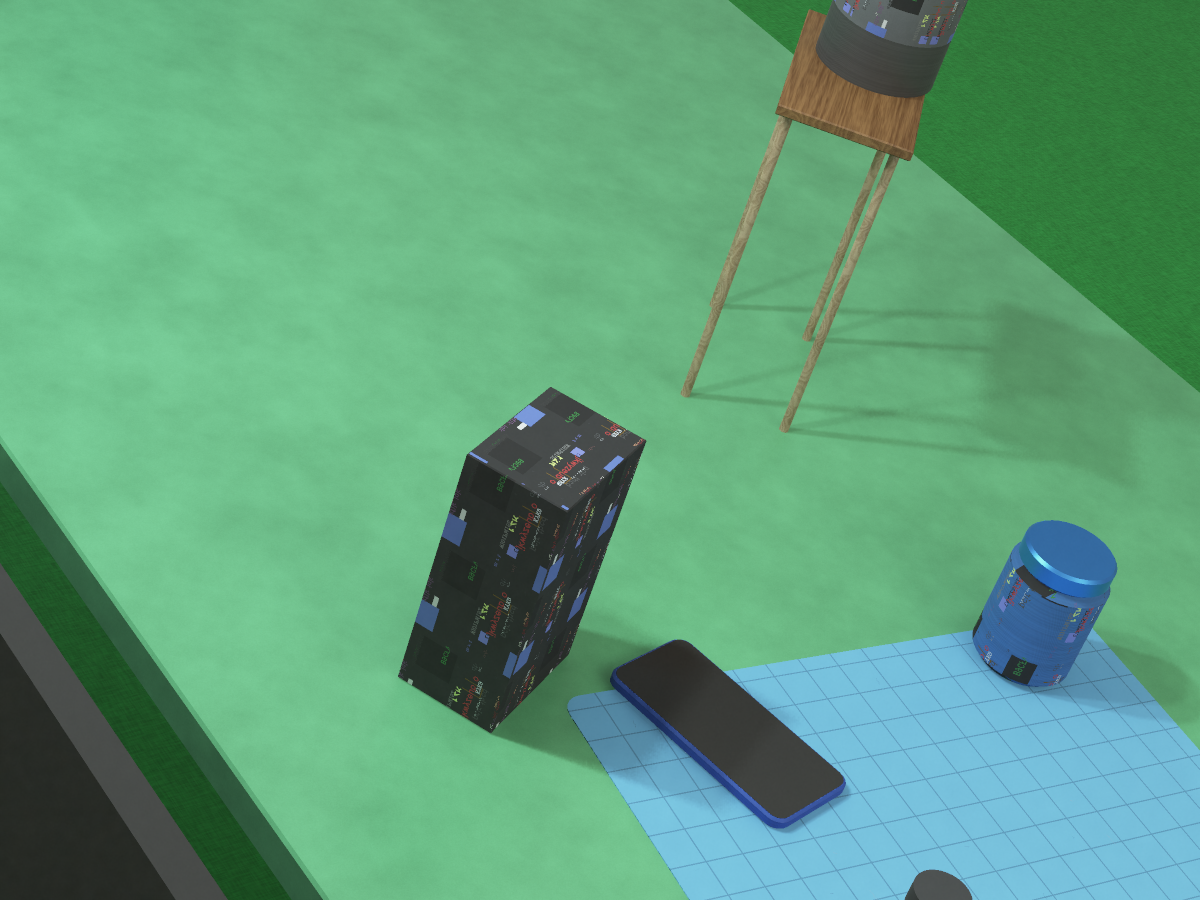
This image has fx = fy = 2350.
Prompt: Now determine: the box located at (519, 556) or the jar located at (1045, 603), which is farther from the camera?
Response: The jar.

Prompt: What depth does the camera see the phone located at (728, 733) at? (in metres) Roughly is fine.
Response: About 1.4 metres.

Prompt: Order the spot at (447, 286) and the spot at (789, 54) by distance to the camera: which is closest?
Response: The spot at (447, 286).

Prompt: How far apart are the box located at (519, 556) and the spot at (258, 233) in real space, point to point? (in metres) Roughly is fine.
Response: About 0.5 metres.

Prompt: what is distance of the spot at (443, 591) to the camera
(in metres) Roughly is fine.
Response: About 1.4 metres.

